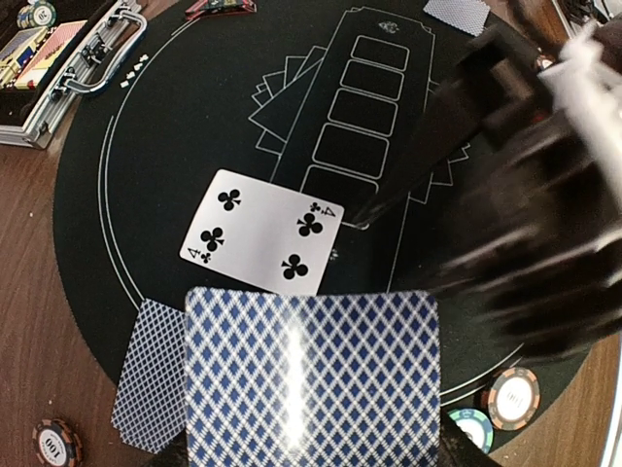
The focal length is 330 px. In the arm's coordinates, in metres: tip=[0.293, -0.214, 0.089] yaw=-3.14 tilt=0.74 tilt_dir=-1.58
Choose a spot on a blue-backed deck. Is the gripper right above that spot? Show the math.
Blue-backed deck: at (311, 380)
Going straight down, the gripper lands at: (323, 412)
Offset right in the picture ≈ -0.003 m
Offset up in the picture ≈ 0.015 m
Picture right, in the arm's axes = (cos(yaw), sin(yaw)) = (cos(-3.14), sin(-3.14)) = (-1.000, -0.002)
Picture up, in the arm's axes = (-sin(yaw), cos(yaw)) = (0.002, -1.000)
Move = offset right × picture right + offset up × picture up = -0.003 × (-1.000, -0.002) + 0.015 × (0.002, -1.000) = (0.003, -0.015) m
Goal = tip + move = (0.293, -0.214) + (0.003, -0.015) = (0.296, -0.229) m
Distance to move = √(0.003² + (-0.015)²) = 0.015 m
Lined up (within 0.02 m)? 0.015 < 0.02, so yes
